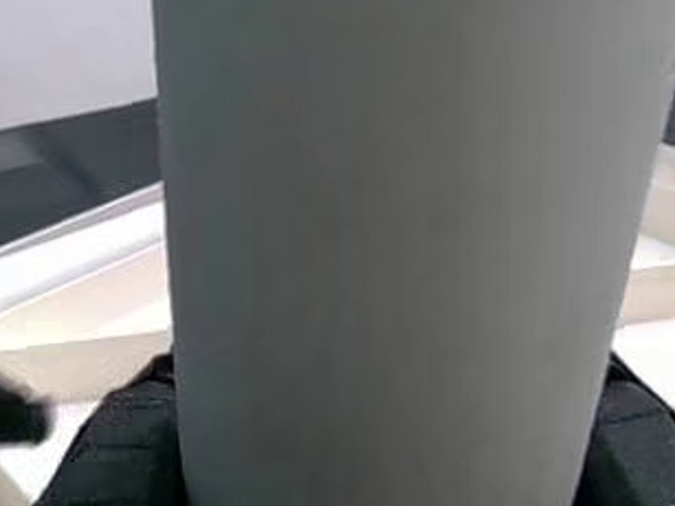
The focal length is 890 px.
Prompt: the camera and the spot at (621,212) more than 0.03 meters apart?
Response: Yes

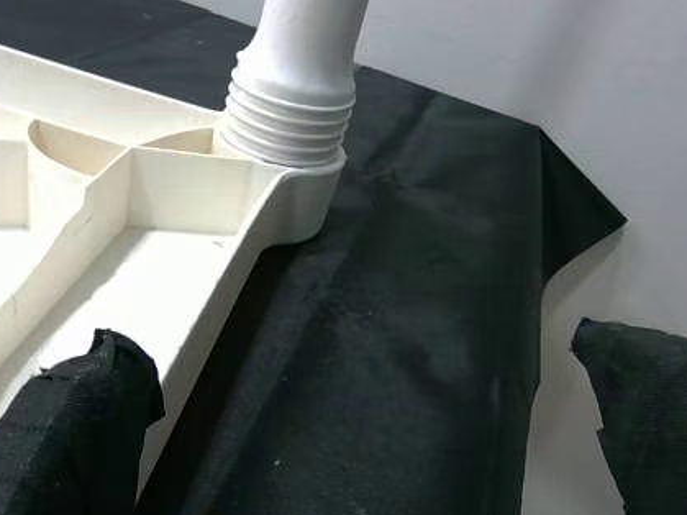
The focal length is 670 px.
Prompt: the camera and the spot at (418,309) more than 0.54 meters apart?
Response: No

